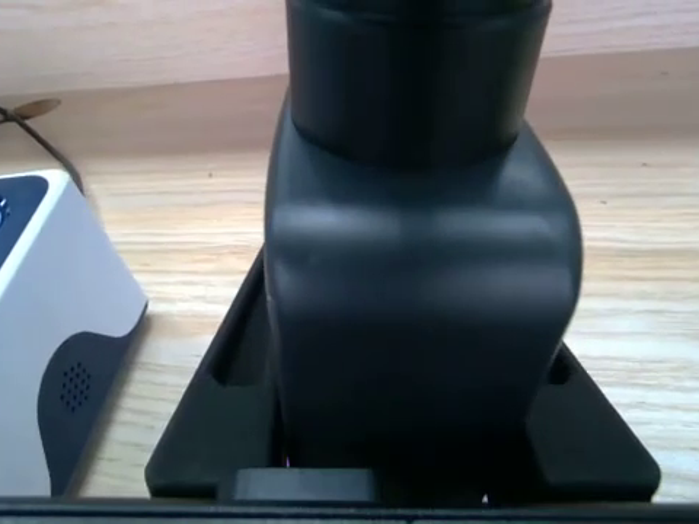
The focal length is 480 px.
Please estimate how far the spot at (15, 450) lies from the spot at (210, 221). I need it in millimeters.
145

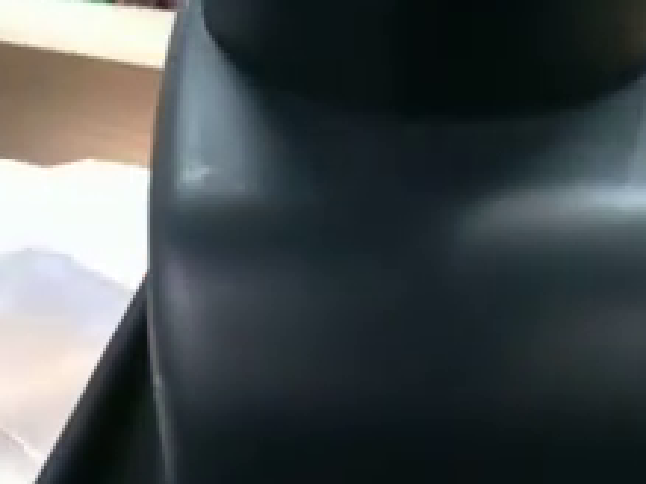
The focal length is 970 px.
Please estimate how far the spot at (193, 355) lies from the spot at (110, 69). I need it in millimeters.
645

